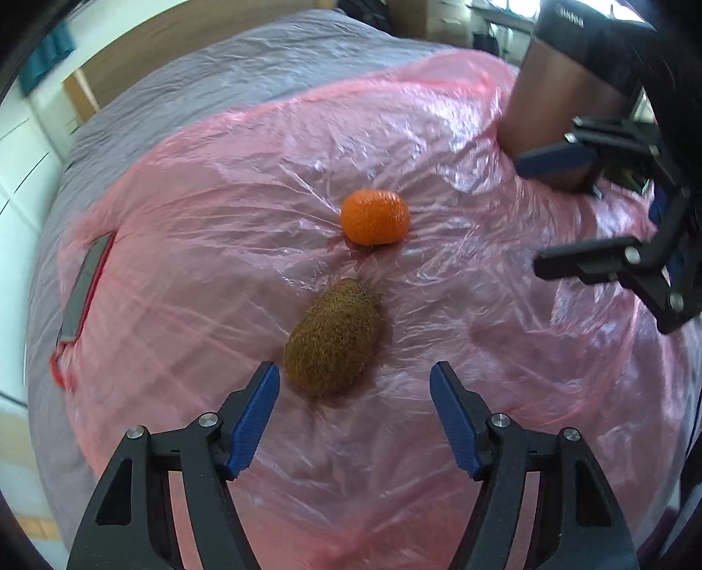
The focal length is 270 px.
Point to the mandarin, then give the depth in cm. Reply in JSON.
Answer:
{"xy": [375, 216], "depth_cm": 16.7}

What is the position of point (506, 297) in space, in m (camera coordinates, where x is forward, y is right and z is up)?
(0.153, 0.099, -0.001)

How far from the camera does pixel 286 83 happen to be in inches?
14.65

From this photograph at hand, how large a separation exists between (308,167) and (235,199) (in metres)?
0.068

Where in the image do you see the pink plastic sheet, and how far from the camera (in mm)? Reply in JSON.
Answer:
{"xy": [220, 219], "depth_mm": 193}

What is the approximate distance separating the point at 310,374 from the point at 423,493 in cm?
8.7

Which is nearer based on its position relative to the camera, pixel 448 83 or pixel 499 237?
pixel 499 237

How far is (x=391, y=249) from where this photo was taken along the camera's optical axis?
184 mm

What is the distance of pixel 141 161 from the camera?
228 millimetres

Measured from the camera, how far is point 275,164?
0.699 feet

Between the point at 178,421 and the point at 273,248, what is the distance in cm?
13.5

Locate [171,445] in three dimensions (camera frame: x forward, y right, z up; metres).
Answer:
(0.061, -0.057, -0.047)

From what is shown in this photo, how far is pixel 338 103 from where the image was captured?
0.280 metres

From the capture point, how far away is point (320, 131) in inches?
9.60

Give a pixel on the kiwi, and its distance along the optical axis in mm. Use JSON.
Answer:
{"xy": [332, 338], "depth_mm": 137}

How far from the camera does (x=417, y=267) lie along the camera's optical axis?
6.96 inches

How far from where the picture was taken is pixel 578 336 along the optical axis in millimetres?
134

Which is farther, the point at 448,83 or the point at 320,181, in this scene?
the point at 448,83

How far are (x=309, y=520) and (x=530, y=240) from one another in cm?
23.8

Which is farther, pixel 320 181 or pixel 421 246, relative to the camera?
pixel 320 181
